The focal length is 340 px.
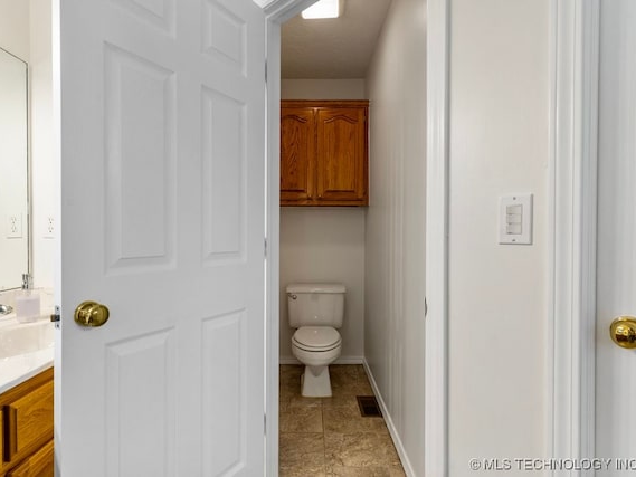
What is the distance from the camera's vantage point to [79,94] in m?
0.85

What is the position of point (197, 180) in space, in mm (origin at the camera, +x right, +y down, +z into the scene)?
(-400, -192, 1132)

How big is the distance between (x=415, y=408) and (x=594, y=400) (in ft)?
3.00

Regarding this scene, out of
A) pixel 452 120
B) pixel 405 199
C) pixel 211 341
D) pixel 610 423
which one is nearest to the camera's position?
pixel 610 423

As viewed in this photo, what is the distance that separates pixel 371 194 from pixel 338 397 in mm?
1562

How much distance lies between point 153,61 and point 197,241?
552 millimetres

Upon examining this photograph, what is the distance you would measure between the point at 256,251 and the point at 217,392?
53 centimetres

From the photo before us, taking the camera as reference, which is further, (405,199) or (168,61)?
(405,199)

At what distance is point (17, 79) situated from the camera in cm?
142

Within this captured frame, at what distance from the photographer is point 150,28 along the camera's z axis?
3.26ft

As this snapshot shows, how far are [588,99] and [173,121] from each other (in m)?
1.06

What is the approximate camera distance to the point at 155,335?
40.5 inches

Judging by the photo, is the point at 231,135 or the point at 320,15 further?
the point at 320,15

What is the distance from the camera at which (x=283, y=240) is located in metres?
3.13

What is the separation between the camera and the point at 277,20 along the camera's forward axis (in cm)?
146

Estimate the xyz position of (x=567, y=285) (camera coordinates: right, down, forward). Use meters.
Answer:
(0.52, 0.10, 0.72)

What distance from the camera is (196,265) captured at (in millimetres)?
1139

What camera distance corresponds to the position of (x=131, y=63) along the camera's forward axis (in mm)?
950

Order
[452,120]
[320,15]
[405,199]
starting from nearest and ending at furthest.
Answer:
[452,120]
[405,199]
[320,15]

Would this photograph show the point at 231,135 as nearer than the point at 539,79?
No

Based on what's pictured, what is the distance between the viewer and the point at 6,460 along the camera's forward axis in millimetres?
829

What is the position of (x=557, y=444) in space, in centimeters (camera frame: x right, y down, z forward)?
(50, 43, 73)

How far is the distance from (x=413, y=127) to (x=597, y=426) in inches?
49.6
